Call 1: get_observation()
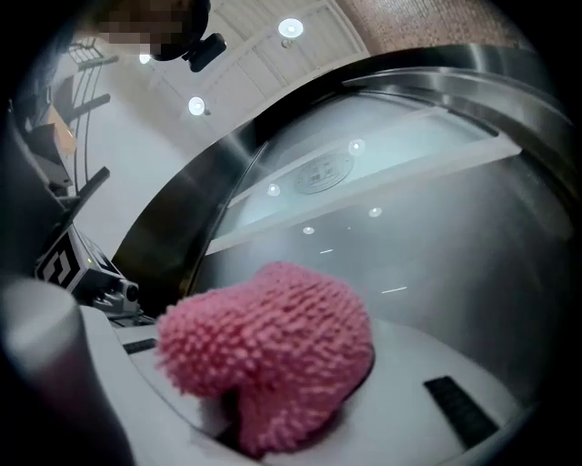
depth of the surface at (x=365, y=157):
8.3 inches
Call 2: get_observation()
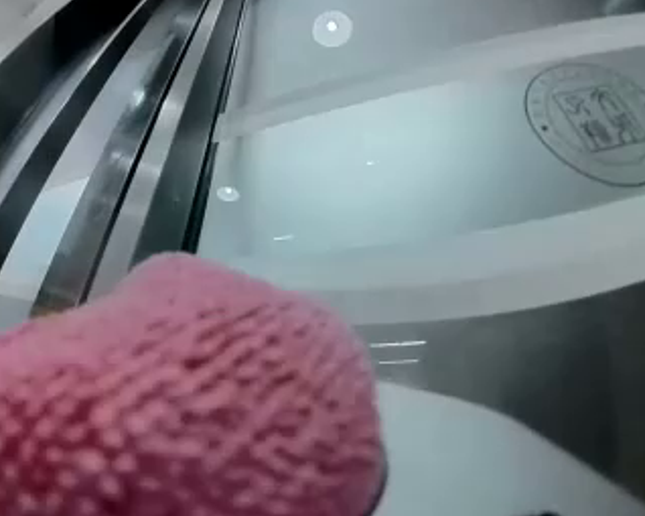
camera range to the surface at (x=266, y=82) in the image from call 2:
12.1 inches
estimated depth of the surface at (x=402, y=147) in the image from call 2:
9.0 inches
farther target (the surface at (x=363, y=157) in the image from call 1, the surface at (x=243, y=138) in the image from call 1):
The surface at (x=243, y=138) in the image from call 1
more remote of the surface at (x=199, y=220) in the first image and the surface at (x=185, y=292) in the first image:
The surface at (x=199, y=220) in the first image
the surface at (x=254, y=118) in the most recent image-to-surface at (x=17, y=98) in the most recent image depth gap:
13.3 inches
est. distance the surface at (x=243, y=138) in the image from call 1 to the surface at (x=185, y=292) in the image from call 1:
36.7 inches
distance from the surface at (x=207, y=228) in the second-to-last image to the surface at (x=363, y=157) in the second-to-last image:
20.6 inches
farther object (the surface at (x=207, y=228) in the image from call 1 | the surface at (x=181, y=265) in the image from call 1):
The surface at (x=207, y=228) in the image from call 1
